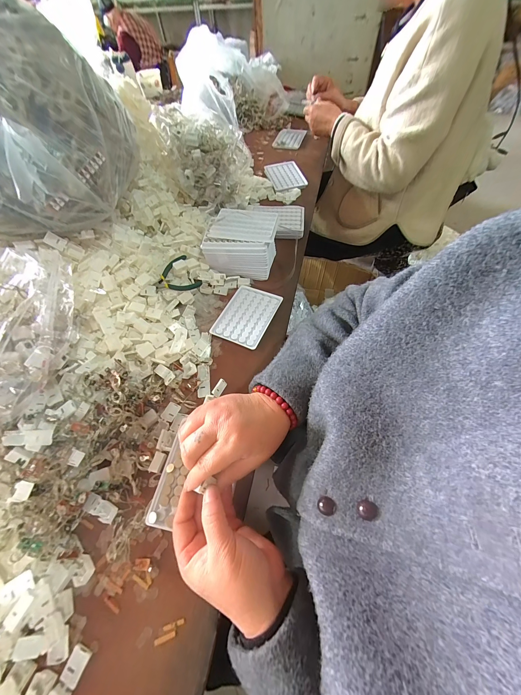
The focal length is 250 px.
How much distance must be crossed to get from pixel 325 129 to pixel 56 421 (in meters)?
1.067

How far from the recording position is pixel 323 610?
0.169 m

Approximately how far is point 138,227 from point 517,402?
2.289 ft

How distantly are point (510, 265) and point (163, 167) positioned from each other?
0.743 metres

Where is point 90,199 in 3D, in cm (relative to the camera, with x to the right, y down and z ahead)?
(-26.1, -22.8, 39.0)

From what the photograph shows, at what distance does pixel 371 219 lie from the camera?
2.832 ft

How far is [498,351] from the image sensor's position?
16.8cm

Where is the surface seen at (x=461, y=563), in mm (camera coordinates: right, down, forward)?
(121, 129, 152)

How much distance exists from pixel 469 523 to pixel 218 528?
18.2 centimetres

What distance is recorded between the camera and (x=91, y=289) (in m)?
0.441

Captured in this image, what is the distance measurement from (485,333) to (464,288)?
0.037 meters

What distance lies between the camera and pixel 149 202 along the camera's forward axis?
58.0 centimetres

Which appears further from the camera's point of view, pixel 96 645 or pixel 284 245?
pixel 284 245

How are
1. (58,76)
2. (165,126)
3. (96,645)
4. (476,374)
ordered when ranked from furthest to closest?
(165,126) > (58,76) > (96,645) > (476,374)

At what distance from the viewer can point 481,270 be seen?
0.605 ft

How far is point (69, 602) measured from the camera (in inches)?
11.20

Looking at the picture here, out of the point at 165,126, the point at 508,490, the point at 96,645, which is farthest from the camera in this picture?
the point at 165,126

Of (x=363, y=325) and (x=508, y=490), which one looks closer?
(x=508, y=490)

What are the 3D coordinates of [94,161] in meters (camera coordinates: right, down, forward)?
(-0.258, -0.289, 0.393)

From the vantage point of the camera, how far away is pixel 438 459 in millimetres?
182

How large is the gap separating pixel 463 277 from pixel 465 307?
23 millimetres

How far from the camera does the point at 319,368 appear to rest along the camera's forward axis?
0.295m

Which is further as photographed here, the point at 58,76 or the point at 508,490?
the point at 58,76
